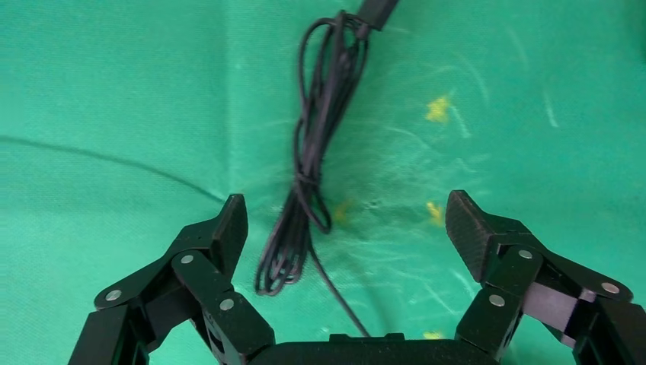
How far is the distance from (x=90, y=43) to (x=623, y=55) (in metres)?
0.29

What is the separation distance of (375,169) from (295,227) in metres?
0.05

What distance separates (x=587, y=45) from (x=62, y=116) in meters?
0.28

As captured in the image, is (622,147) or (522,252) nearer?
(522,252)

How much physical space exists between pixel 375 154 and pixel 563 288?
0.10m

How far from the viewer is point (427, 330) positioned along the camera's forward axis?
20.0cm

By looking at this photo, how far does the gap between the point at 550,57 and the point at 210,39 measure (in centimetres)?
18.7

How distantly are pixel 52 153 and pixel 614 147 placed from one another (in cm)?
31.2

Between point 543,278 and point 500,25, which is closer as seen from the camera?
point 543,278

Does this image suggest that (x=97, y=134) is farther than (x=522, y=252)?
Yes

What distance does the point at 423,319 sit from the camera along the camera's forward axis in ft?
0.65

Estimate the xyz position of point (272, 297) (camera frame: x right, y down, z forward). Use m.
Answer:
(-0.029, 0.061, 0.182)

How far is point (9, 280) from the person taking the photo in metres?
0.16

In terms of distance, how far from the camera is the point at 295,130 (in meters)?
0.17

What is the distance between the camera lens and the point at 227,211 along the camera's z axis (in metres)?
0.13

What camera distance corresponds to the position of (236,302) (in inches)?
3.29

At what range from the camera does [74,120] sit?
157 mm

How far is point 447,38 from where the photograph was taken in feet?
0.58

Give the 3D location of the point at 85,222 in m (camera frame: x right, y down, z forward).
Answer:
(-0.119, 0.018, 0.164)

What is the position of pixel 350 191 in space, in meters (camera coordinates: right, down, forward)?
(0.014, 0.003, 0.181)

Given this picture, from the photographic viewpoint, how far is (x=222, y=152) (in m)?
0.17
